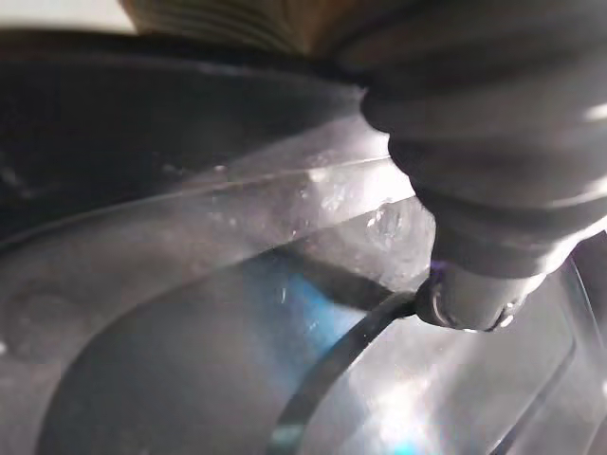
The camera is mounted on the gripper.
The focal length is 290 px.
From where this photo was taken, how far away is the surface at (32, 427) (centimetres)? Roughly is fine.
7 cm
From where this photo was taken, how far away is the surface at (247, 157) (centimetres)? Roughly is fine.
9 cm
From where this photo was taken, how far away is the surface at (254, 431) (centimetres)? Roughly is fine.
10 cm
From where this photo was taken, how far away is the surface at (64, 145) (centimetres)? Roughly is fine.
6 cm
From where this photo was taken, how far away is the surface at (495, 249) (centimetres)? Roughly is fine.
7 cm
